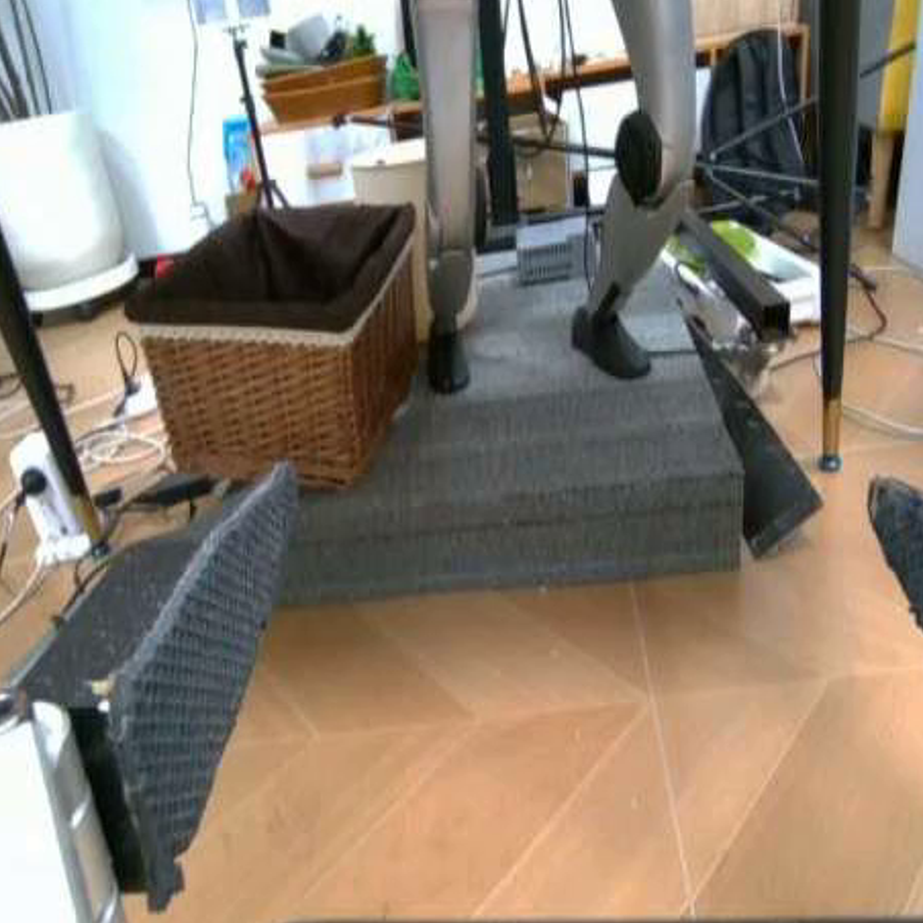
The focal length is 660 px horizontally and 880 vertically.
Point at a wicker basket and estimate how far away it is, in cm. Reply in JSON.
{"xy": [252, 397], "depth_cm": 91.2}
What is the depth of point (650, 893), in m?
0.60
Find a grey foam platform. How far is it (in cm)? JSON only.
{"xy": [560, 472], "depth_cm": 92.4}
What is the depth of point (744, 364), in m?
1.22
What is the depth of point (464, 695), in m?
0.80
